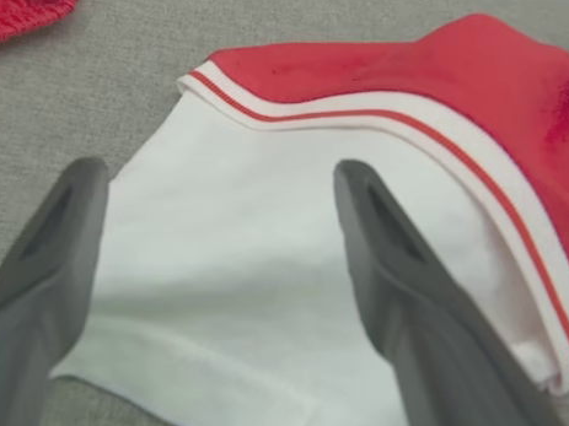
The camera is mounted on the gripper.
the spot at <21, 424>–the spot at <129, 230> distance (millimetres): 83
depth to the spot at <21, 424> (millimetres): 70
depth excess of the spot at <144, 66> over the spot at <129, 230> (millimetres): 54
distant one of the spot at <103, 297>, the spot at <21, 334>: spot at <103, 297>
